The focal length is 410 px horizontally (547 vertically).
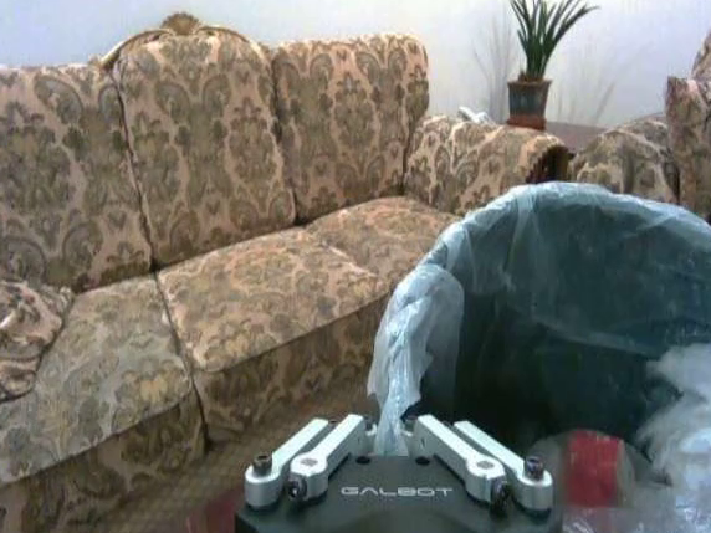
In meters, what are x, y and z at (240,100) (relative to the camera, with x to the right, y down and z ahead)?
(-0.425, -0.462, 1.510)

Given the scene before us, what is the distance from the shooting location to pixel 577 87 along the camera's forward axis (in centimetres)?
306.6

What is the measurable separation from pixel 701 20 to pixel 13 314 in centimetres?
349.6

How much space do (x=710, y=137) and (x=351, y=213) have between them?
1.26 meters

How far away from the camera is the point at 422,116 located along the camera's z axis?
192.8cm

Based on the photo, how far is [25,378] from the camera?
35.80 inches

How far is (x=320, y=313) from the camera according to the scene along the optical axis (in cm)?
109.1

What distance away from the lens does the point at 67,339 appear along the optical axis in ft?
3.45

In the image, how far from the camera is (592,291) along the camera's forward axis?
25.2 cm

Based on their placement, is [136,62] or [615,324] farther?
[136,62]

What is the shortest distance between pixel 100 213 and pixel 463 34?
80.90 inches

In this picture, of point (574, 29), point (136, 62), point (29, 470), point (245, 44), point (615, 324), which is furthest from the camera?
point (574, 29)

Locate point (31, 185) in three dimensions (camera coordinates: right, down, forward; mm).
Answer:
(-954, -178, 1206)

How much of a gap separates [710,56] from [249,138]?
6.113 feet

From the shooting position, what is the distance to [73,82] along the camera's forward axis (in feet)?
4.15

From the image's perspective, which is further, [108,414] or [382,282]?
[382,282]

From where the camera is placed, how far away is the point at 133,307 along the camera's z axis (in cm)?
118.8

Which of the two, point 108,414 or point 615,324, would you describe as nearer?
point 615,324

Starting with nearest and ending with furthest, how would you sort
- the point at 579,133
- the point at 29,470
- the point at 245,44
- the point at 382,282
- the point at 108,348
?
the point at 29,470
the point at 108,348
the point at 382,282
the point at 245,44
the point at 579,133

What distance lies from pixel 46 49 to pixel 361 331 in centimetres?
131.9

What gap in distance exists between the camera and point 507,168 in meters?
1.49

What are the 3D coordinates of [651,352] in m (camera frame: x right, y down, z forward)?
(0.185, 0.040, 0.247)

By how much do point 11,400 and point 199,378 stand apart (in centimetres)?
37.6
